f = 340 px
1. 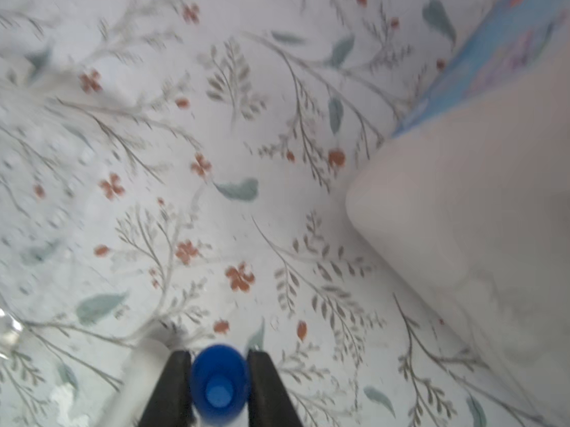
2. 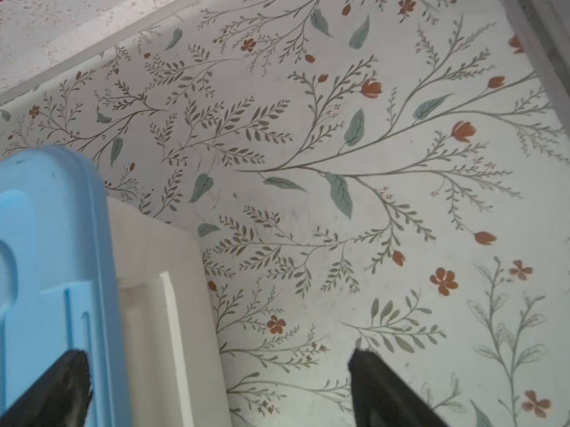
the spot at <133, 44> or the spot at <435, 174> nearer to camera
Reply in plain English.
Closer: the spot at <435, 174>

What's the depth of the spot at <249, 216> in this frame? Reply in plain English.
Close to 31.2 cm.

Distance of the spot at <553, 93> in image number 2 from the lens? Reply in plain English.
Roughly 27.7 cm.

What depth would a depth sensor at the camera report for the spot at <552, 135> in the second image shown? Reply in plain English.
Its depth is about 27.4 cm.

